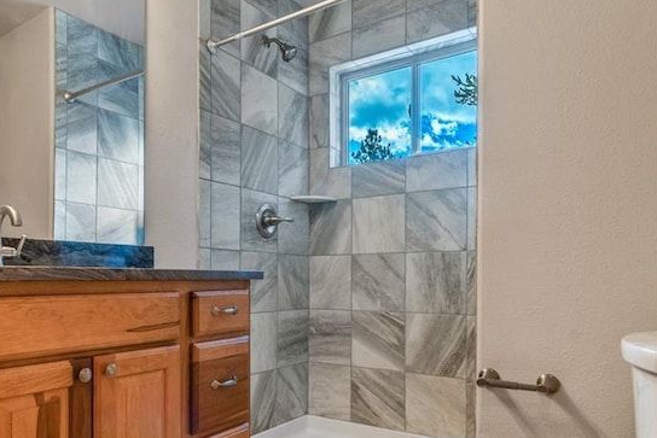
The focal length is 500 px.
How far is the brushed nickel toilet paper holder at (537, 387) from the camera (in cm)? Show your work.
Endpoints: (476, 376), (561, 386)
Physical span ≈ 22.4 cm
Span in the image = sqrt((561 - 476)^2 + (386 - 376)^2) = 86 px
Distance = focal length * physical span / span in the image = 500 * 22.4 / 86 = 130.2 cm
